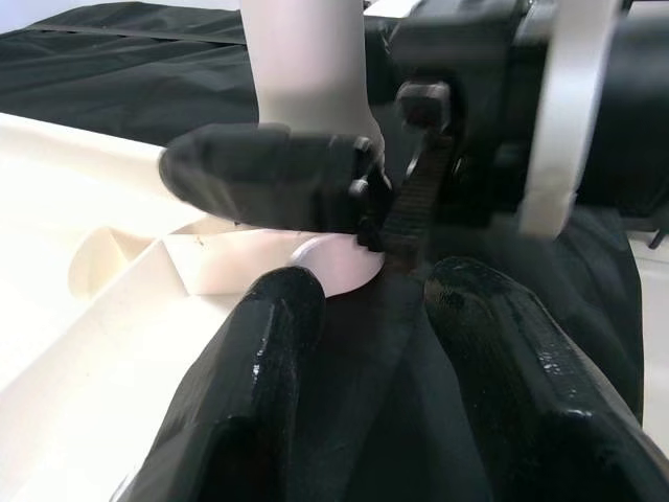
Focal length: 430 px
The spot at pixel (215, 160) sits 3.9 inches from the camera.
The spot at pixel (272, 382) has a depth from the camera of 2.5 inches.
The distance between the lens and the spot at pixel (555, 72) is 3.0 inches.
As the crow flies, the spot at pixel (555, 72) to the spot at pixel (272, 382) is 2.9 inches.
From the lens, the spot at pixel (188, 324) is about 6.2 inches away.
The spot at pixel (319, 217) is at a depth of 3.7 inches.
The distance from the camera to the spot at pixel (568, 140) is 3.1 inches.
